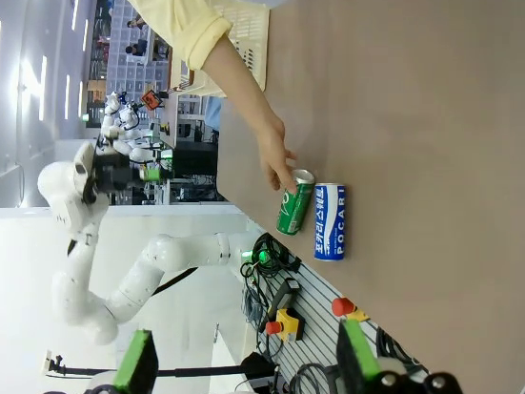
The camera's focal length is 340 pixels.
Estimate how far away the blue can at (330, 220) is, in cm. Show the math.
Real span ~ 13.1 cm
Opposite edges: (330, 183), (330, 260)
Apparent span = 260 - 183 = 77 px
Distance from the camera = focal length * real span / apparent span = 340 * 13.1 / 77 = 57.8 cm
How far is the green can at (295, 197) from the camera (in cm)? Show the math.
Real span ~ 13.9 cm
Opposite edges: (284, 233), (305, 170)
Apparent span = sqrt((305 - 284)**2 + (233 - 170)**2) = 66 px
Distance from the camera = focal length * real span / apparent span = 340 * 13.9 / 66 = 71.6 cm
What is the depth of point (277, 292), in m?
1.019
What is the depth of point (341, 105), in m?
0.571
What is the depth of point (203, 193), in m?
3.600
